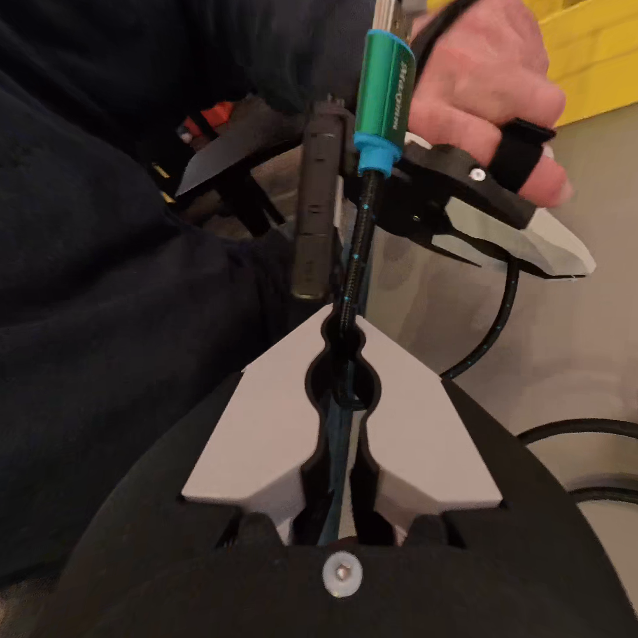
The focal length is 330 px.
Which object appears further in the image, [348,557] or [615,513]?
[615,513]

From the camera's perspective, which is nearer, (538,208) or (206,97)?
(538,208)

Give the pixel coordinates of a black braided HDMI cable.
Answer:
[359, 242]

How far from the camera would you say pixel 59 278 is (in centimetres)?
23.9

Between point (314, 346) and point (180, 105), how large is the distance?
0.355 m

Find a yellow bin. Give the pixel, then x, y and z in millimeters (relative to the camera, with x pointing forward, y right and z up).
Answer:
[609,37], at (265, 229, 218)

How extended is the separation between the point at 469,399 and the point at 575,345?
0.682 ft

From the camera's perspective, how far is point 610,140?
0.298 meters

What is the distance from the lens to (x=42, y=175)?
0.247 metres

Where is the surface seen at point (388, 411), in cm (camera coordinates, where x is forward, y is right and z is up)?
(8.1, 1.8, -2.4)

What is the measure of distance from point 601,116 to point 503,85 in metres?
0.256

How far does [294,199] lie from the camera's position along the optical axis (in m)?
1.839

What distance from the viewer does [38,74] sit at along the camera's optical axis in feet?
0.883

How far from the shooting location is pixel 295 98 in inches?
11.30

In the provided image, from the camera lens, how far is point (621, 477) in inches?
7.09

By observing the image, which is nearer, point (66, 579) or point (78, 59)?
point (66, 579)

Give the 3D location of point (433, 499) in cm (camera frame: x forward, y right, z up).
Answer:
(5.9, 2.2, -3.5)

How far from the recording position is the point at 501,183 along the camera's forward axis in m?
0.172

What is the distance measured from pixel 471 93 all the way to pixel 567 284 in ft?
0.568
